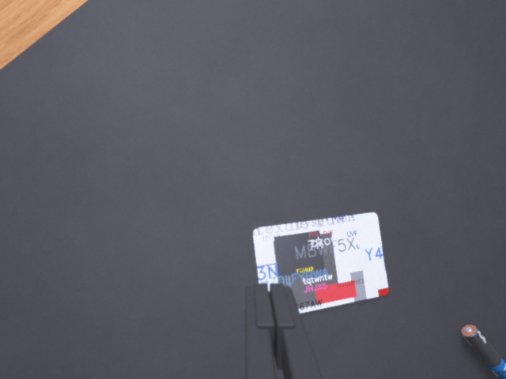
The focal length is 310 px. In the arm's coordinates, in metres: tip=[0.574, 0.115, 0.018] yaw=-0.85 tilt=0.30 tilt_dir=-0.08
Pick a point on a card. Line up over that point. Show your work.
Card: pixel (323, 260)
Spot straight below the gripper: (242, 278)
Error right in the picture ≈ 0.052 m
Error up in the picture ≈ 0.009 m
Picture right, in the arm's axes = (cos(yaw), sin(yaw)) = (cos(-0.85), sin(-0.85)) = (0.660, -0.751)
Picture up, in the arm's axes = (-sin(yaw), cos(yaw)) = (0.751, 0.660)
Move = error right × picture right + error up × picture up = 0.052 × (0.660, -0.751) + 0.009 × (0.751, 0.660) = (0.041, -0.033) m
New position = tip + move = (0.574, 0.115) + (0.041, -0.033) = (0.615, 0.082) m
Length of the move = √(0.041² + (-0.033)²) = 0.053 m
Already lined up (within 0.02 m)? 0.053 ≥ 0.02, so no
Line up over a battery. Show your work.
Battery: pixel (485, 350)
Spot straight below the gripper: (242, 278)
Error right in the picture ≈ 0.163 m
Error up in the picture ≈ -0.051 m
Picture right, in the arm's axes = (cos(yaw), sin(yaw)) = (cos(-0.85), sin(-0.85)) = (0.660, -0.751)
Picture up, in the arm's axes = (-sin(yaw), cos(yaw)) = (0.751, 0.660)
Move = error right × picture right + error up × picture up = 0.163 × (0.660, -0.751) + (-0.051) × (0.751, 0.660) = (0.069, -0.156) m
New position = tip + move = (0.574, 0.115) + (0.069, -0.156) = (0.643, -0.041) m
Length of the move = √(0.069² + (-0.156)²) = 0.171 m
Already lined up (within 0.02 m)? 0.171 ≥ 0.02, so no
